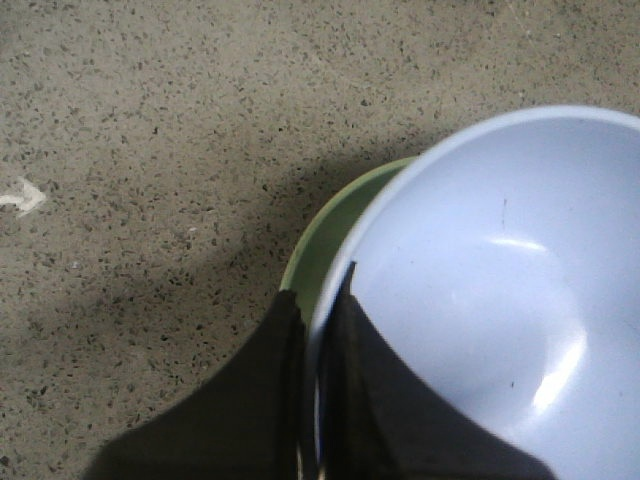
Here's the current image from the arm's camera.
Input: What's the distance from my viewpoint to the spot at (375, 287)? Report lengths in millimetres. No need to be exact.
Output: 152 millimetres
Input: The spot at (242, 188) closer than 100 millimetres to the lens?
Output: no
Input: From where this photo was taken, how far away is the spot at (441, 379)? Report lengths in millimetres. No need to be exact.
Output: 159 millimetres
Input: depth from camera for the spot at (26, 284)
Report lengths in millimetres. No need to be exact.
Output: 189 millimetres
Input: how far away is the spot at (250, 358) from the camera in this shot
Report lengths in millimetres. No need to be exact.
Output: 88 millimetres
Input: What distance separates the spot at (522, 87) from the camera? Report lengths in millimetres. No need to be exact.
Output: 268 millimetres
